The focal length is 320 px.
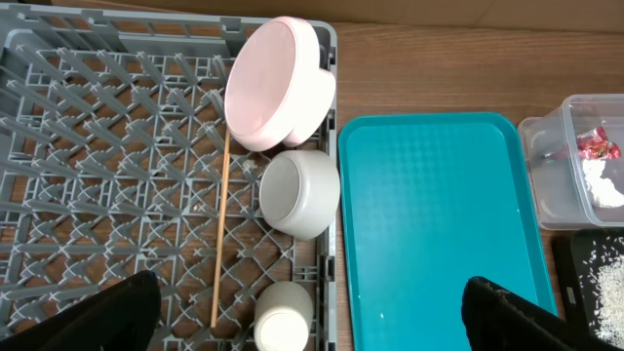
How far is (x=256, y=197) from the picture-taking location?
47.1cm

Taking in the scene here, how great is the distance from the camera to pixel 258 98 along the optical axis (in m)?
0.401

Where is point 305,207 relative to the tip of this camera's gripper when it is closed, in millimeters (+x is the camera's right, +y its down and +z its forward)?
(-8, 1, 267)

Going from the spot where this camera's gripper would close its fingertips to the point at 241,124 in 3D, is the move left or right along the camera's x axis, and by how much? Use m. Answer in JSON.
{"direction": "left", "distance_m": 0.094}

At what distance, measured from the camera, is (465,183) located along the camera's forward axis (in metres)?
0.511

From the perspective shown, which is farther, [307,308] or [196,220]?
[196,220]

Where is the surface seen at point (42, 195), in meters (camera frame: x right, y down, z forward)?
(-0.384, 0.027, 0.444)

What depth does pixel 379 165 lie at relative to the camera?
1.673ft

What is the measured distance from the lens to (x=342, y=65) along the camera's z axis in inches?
21.50

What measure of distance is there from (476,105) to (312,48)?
1.115 feet

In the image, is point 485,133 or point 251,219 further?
point 485,133

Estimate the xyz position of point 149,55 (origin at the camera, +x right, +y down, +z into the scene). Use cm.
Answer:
(-26.3, -19.6, 50.6)

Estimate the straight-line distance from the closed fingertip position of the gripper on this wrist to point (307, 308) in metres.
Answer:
0.296

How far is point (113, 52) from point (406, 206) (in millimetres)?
525

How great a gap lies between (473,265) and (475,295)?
0.453m

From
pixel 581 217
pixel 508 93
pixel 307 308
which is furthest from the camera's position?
pixel 508 93

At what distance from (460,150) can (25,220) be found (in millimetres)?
657

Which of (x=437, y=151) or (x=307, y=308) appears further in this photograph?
(x=437, y=151)

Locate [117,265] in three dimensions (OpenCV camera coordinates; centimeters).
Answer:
(-26.8, 12.2, 43.0)

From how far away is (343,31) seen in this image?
0.562 m

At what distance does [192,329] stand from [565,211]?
548 millimetres

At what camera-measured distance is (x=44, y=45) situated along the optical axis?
0.484m

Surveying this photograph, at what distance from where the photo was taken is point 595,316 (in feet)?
1.556

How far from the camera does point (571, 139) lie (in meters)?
0.429

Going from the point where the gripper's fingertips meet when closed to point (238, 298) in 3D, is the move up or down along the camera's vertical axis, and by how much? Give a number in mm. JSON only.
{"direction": "down", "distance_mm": 133}

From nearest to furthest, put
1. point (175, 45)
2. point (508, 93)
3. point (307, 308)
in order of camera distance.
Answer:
1. point (307, 308)
2. point (175, 45)
3. point (508, 93)

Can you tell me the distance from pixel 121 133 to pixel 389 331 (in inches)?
19.65
